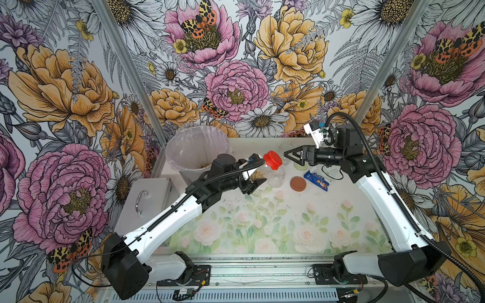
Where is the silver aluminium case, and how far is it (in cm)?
(142, 194), 77.0 cm
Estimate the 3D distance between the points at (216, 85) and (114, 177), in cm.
63.1
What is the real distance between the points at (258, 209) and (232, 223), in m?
0.14
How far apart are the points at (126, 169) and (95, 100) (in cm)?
32.2
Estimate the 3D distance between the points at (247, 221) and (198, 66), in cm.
76.9
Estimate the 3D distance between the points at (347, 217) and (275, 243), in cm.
37.2
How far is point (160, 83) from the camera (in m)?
0.98
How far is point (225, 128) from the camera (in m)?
1.21
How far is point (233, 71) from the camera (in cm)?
93.7
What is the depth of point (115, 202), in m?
0.81
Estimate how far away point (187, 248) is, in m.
0.82
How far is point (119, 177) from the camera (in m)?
0.84
